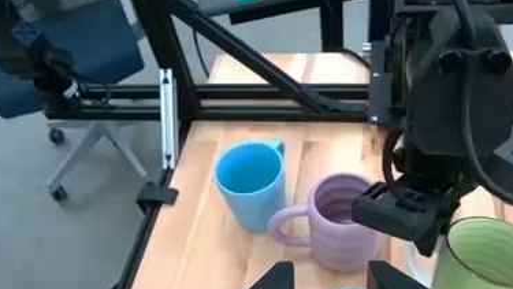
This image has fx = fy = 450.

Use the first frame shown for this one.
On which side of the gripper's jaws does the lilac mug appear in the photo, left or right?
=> right
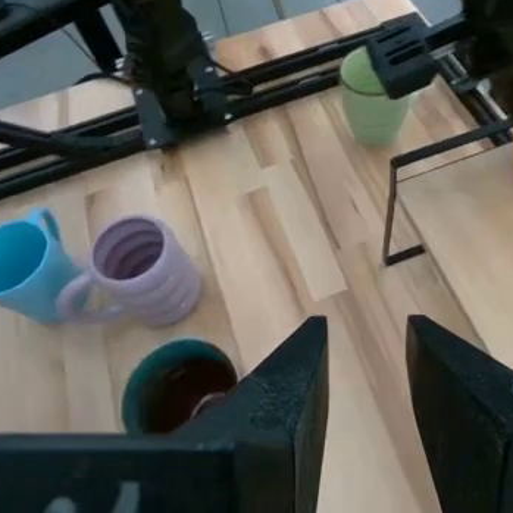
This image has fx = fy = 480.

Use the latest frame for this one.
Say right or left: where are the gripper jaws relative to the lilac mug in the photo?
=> right
